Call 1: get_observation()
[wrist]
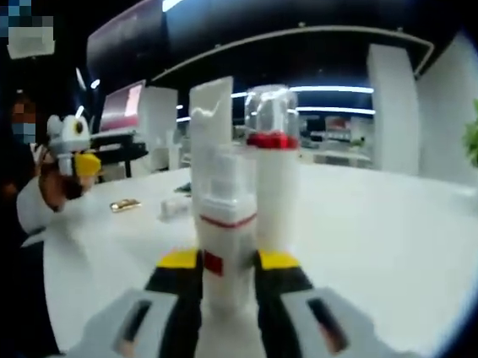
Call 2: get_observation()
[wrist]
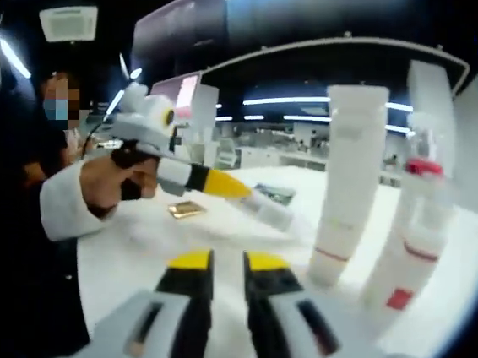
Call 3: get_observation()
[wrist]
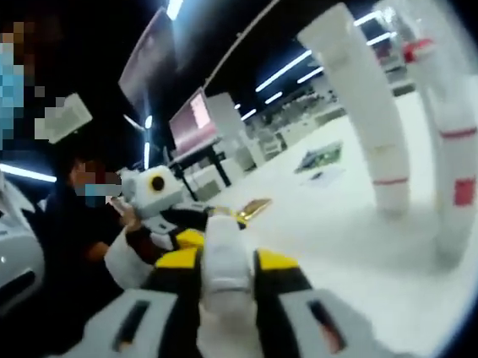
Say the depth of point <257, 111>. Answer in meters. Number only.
4.94
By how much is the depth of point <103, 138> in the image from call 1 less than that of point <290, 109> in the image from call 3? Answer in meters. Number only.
4.22
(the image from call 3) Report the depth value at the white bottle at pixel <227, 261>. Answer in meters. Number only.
0.10
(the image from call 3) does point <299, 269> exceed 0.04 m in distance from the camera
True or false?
True.
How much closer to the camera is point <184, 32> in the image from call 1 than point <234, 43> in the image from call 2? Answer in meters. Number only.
0.45
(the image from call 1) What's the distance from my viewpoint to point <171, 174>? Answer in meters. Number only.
0.67
